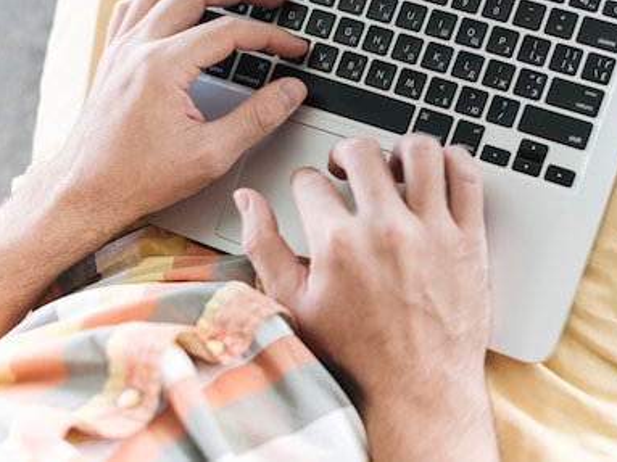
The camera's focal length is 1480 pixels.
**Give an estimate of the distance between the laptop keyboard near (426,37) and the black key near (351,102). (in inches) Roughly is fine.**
about 2in

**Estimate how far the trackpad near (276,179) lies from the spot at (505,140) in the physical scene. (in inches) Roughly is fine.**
about 6in

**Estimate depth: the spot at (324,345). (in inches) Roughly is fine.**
about 31in

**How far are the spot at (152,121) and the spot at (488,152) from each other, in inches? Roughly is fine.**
about 8in

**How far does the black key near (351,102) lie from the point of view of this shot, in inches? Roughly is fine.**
about 34in

